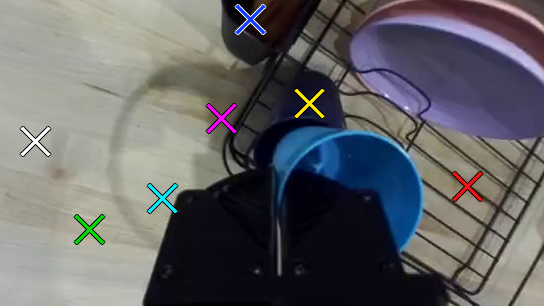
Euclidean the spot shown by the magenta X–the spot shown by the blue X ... 110 mm.
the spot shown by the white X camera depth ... 320 mm.
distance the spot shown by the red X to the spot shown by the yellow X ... 278 mm.
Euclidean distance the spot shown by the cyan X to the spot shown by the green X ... 71 mm.
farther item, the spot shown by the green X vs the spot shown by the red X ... The spot shown by the red X.
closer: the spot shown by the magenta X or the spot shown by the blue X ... The spot shown by the blue X.
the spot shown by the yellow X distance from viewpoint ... 289 mm.
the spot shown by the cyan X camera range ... 356 mm.
